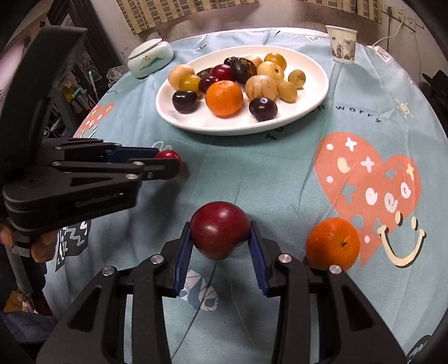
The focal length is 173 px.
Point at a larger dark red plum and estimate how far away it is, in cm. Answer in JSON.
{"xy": [220, 230], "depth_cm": 10.0}
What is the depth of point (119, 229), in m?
0.174
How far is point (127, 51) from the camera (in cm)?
100.5
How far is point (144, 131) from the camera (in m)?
0.240
